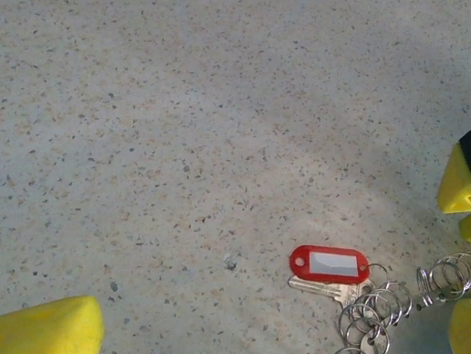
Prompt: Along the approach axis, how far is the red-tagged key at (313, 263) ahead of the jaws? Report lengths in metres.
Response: Approx. 0.103 m.

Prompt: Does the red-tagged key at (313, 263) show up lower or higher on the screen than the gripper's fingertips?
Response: In the image, the red-tagged key at (313, 263) appears higher than the gripper's fingertips.

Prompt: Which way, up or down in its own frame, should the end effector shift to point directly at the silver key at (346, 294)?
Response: To aim directly at the silver key at (346, 294), the end effector must shift, in its own frame, down.

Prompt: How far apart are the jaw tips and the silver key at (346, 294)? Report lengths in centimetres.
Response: Roughly 12.8 cm.

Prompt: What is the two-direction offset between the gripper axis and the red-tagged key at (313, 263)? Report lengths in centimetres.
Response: Move the gripper 2.3 cm to the right and 6.7 cm down.

